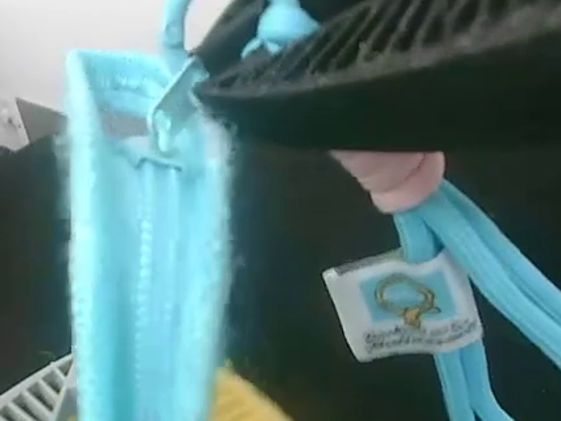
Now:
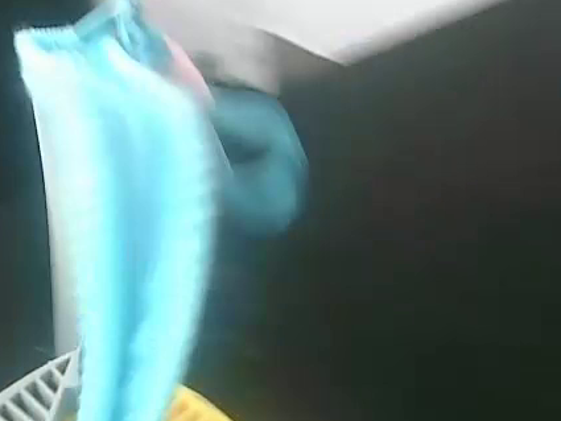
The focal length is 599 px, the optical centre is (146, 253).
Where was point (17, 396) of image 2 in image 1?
on the gripper
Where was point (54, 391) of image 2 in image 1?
on the gripper
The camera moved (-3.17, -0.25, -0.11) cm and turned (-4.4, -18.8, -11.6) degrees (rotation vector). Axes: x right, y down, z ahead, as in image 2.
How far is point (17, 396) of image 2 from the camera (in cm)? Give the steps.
In image 1: it moves with the camera, so can't triangulate
Estimated depth ≈ 10.7 cm
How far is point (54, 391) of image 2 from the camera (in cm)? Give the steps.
In image 1: it moves with the camera, so can't triangulate
Estimated depth ≈ 11.3 cm
